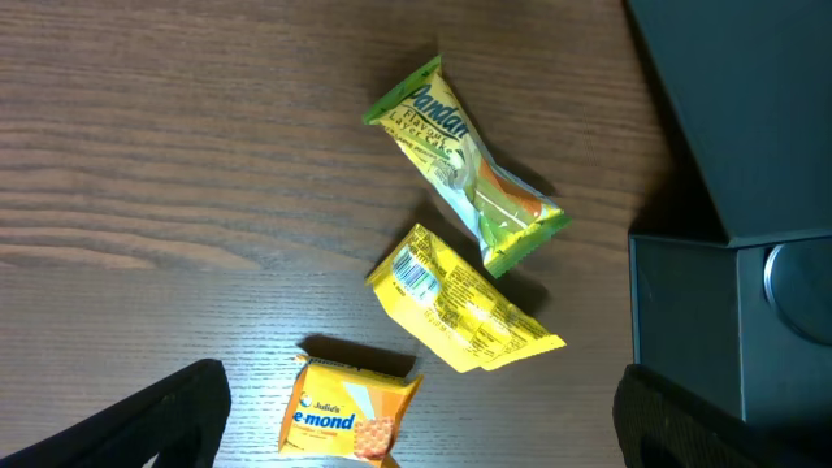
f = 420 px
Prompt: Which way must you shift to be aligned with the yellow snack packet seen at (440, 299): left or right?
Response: right

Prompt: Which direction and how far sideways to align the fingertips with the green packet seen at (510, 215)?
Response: right: 4.9 centimeters

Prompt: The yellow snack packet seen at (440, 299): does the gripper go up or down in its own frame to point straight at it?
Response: down

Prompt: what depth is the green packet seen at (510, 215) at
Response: 22.8 centimeters

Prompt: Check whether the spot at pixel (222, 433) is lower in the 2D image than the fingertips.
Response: yes

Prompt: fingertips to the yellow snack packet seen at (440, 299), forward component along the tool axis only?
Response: 12.0 centimeters

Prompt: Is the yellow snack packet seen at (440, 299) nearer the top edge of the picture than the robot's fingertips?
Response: yes

